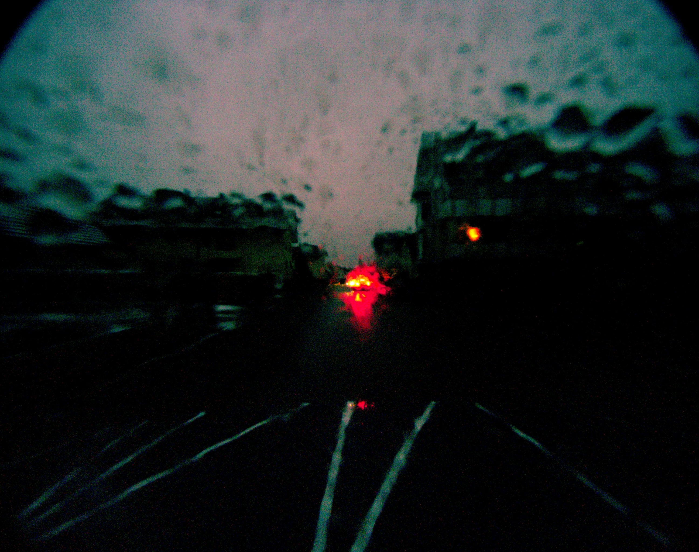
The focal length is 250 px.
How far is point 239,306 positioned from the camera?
466 inches

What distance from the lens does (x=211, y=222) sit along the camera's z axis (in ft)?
78.1

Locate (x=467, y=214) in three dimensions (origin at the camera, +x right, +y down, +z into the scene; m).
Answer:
(7.83, -4.27, 16.46)

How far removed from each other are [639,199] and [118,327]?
1134 inches

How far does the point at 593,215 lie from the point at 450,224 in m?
9.06

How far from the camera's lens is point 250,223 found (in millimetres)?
24041

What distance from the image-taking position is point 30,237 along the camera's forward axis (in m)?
14.2

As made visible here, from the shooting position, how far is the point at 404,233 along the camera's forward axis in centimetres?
4744

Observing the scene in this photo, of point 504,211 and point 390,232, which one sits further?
point 390,232

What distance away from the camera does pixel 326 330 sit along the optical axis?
25.8 feet

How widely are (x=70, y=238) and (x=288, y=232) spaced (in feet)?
54.8

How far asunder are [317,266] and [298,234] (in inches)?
783

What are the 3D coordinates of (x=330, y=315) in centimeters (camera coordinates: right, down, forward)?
(-89, 160, 1078)

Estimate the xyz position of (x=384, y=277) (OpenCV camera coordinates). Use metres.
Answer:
(5.24, -0.25, 38.47)

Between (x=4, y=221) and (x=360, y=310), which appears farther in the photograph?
(x=4, y=221)

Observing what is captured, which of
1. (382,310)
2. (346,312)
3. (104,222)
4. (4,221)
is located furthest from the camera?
(104,222)

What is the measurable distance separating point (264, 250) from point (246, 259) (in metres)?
1.94

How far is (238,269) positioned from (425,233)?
1775 centimetres

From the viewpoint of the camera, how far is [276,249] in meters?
24.5

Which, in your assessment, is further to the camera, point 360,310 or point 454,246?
point 454,246

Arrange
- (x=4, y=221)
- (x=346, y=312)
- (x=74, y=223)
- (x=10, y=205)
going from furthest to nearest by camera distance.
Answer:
(x=74, y=223), (x=10, y=205), (x=4, y=221), (x=346, y=312)

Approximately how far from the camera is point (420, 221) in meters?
22.7

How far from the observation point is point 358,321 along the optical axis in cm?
922
